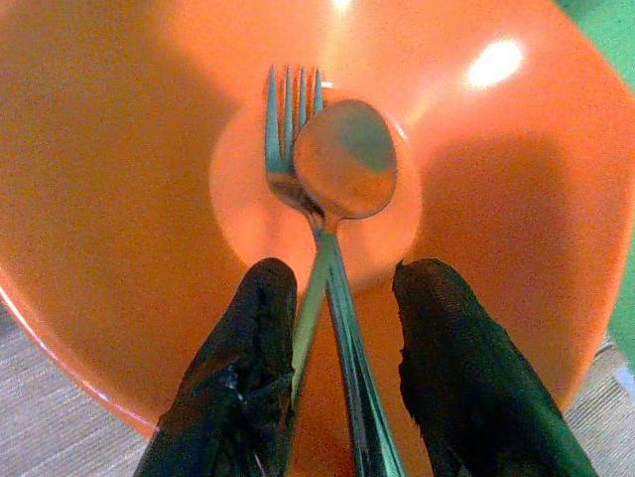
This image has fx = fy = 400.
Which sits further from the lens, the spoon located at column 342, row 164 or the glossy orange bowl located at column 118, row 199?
The spoon.
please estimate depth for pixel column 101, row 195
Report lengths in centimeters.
11.6cm.
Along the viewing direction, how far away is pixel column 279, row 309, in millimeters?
79mm.
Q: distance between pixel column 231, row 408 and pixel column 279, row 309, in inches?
0.9in.
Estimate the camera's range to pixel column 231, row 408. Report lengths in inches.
2.4in.
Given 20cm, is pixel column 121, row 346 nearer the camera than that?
Yep.
